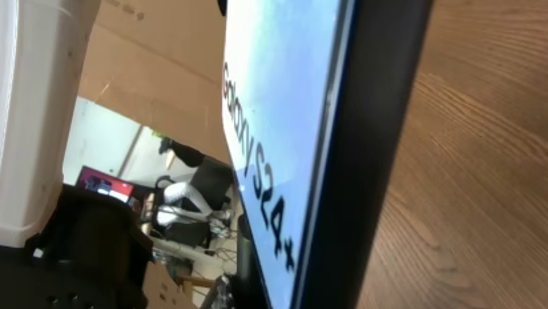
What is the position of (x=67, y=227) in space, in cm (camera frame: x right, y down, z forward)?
(-14.7, 5.2, 30.5)

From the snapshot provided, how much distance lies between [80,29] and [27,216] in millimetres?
125

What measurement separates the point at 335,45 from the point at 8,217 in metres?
0.288

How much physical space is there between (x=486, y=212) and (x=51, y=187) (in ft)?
1.414

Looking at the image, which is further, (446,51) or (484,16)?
(446,51)

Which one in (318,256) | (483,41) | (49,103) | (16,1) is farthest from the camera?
(483,41)

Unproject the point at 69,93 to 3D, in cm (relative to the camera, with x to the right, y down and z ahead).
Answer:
(-12.0, -3.5, 24.9)

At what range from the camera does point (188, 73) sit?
0.912 meters

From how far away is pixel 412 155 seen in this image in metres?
0.640

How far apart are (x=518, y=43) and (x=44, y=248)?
0.558 metres

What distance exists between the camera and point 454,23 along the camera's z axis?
677 millimetres

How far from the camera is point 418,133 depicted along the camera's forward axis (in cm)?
64.8

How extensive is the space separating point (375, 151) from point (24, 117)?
24.8 centimetres

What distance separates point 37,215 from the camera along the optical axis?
275 mm

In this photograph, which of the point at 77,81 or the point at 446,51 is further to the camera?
the point at 446,51

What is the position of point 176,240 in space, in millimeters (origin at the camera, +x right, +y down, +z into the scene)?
(-841, 738, 3725)

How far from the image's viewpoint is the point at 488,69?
566 millimetres

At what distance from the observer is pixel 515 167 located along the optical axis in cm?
46.8

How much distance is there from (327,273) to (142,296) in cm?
30.5

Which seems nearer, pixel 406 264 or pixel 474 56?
pixel 406 264

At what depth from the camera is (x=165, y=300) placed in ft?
1.142

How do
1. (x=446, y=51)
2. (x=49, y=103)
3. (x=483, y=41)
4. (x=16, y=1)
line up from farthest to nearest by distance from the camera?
(x=446, y=51), (x=483, y=41), (x=49, y=103), (x=16, y=1)

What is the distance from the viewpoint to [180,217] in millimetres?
3715
